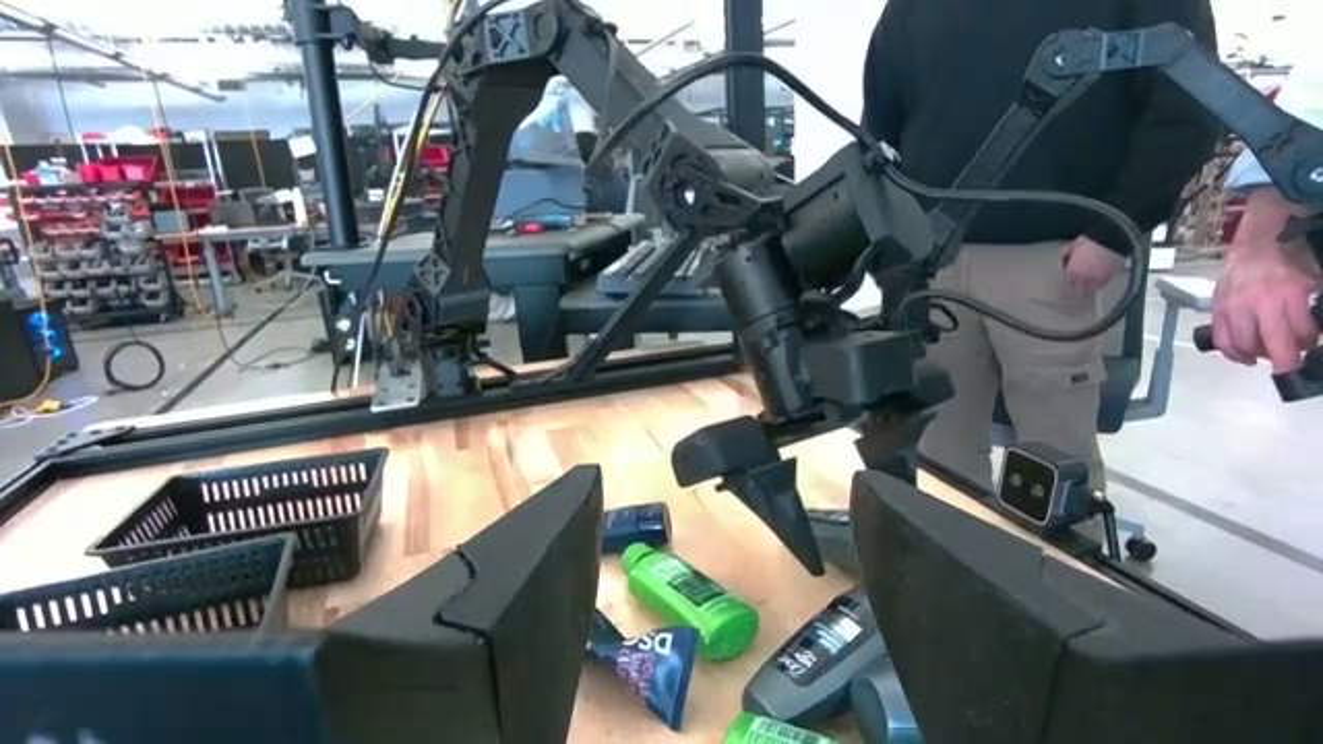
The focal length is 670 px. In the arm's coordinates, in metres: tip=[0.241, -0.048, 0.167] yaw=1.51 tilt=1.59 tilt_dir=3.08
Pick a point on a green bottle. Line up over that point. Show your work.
Green bottle: at (683, 596)
Spot straight below the gripper: below the picture
Error right in the picture ≈ -0.008 m
Error up in the picture ≈ 0.217 m
Picture right, in the arm's axes = (cos(yaw), sin(yaw)) = (cos(1.51), sin(1.51)) = (0.061, 0.998)
Picture up, in the arm's axes = (-sin(yaw), cos(yaw)) = (-0.998, 0.061)
Move = error right × picture right + error up × picture up = -0.008 × (0.061, 0.998) + 0.217 × (-0.998, 0.061) = (-0.217, 0.005) m
Target = tip + move = (0.241, -0.048) + (-0.217, 0.005) = (0.024, -0.043) m
Distance to move = √((-0.217)² + 0.005²) = 0.217 m
Lined up to begin with (within 0.02 m)? 0.217 ≥ 0.02, so no
